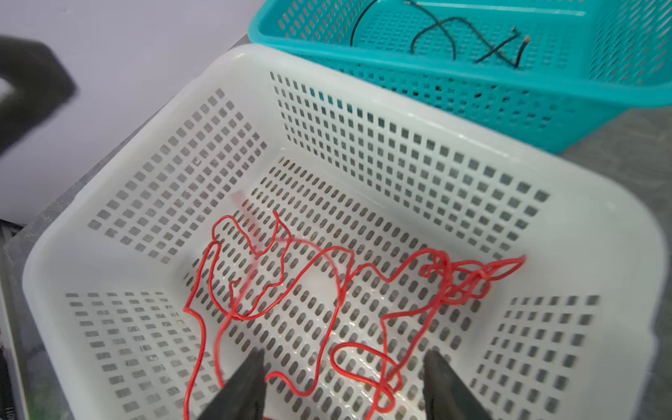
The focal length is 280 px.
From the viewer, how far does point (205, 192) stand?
12.01 inches

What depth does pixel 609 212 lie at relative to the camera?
5.36 inches

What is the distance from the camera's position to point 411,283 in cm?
24.0

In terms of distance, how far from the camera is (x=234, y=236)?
0.308 m

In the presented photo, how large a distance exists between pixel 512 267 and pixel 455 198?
6.5 centimetres

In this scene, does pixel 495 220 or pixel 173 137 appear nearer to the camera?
pixel 495 220

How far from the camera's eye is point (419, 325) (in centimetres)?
22.4

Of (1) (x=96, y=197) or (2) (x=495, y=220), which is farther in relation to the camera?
(1) (x=96, y=197)

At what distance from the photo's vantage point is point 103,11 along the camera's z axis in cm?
39.2

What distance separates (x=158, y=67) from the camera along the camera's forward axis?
472mm

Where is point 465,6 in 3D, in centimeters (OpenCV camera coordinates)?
(17.3, -25.5, 36.3)

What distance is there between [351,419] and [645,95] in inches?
10.87

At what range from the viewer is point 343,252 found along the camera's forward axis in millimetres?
266

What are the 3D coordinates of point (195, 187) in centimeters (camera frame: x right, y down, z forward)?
(-14.8, -2.3, 29.7)

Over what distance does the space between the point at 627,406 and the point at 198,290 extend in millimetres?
319

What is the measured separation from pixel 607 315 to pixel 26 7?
61.2 cm

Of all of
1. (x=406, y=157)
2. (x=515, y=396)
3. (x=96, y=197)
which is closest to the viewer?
(x=515, y=396)

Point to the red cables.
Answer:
(455, 285)
